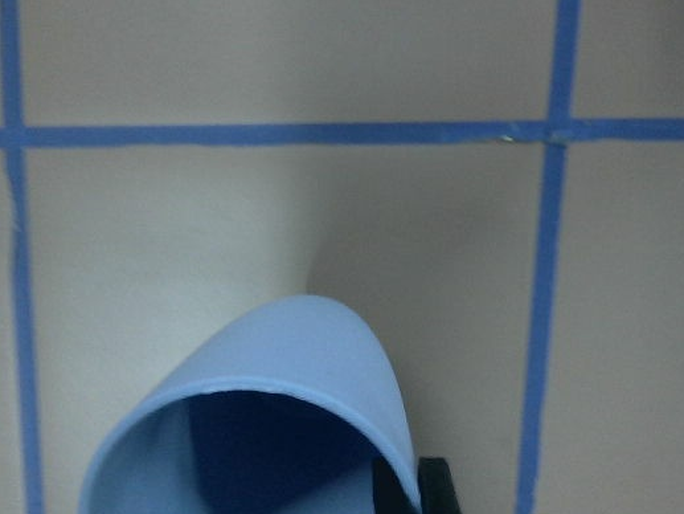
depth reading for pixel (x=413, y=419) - 28.3 centimeters.
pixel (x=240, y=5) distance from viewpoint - 26.9 centimeters.
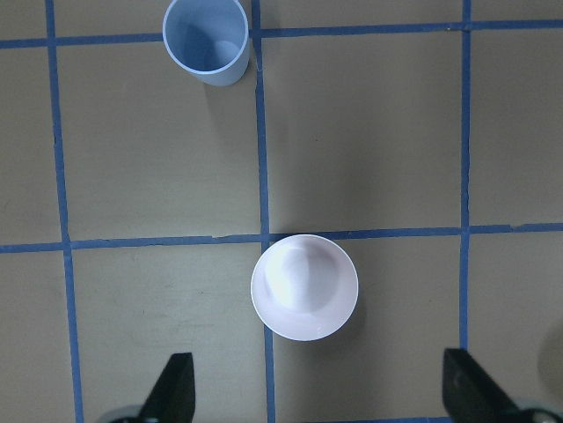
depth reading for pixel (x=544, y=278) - 49.3 centimeters.
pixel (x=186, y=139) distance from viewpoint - 48.1 centimeters.
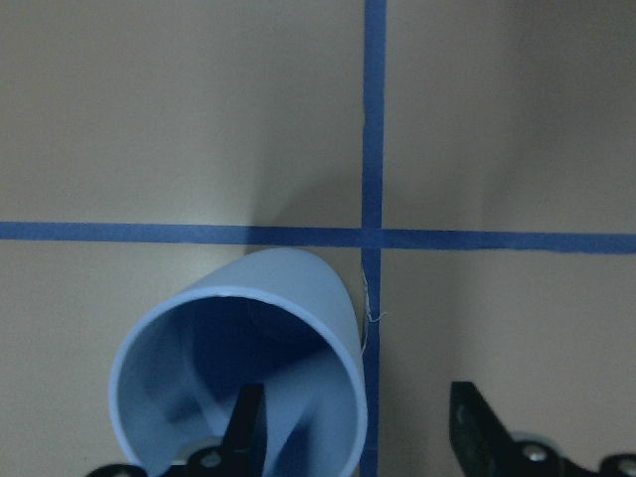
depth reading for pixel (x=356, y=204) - 22.7 centimeters.
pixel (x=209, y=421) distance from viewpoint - 17.9 centimeters.
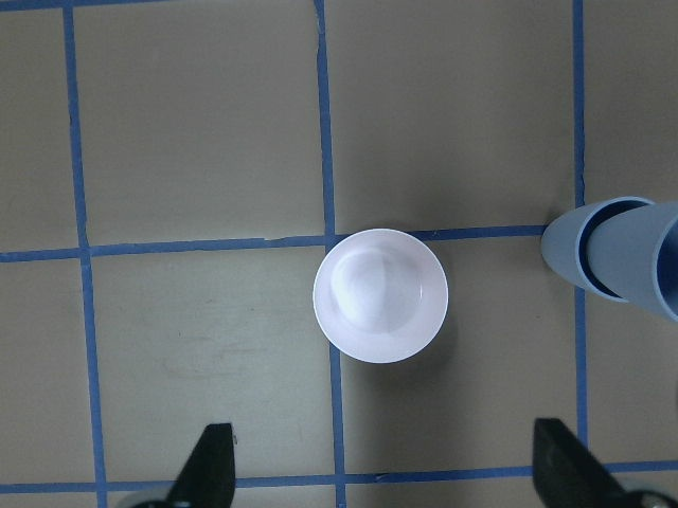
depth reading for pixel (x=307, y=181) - 47.2 centimeters.
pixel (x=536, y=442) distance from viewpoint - 14.4 centimeters.
